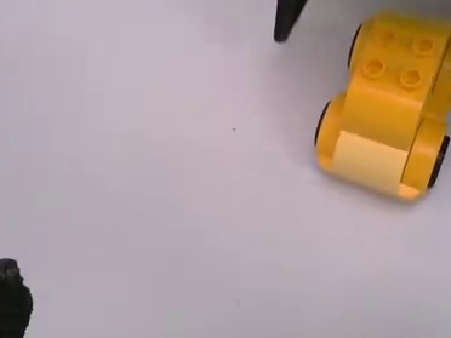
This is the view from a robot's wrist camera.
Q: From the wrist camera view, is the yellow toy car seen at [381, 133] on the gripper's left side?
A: No
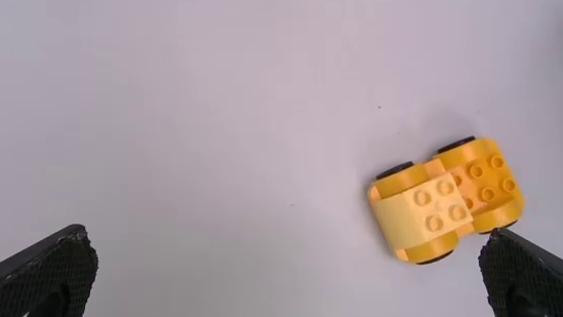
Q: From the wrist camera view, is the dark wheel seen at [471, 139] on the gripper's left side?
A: No
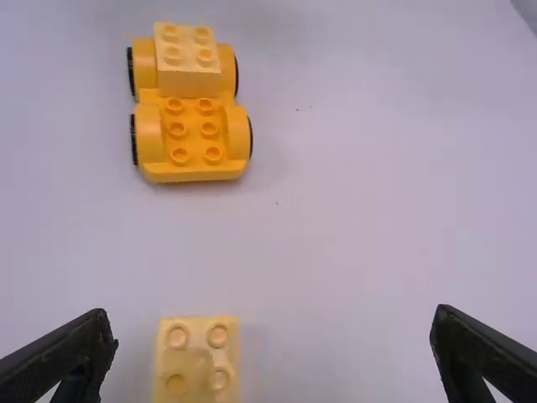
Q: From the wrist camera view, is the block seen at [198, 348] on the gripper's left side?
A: Yes
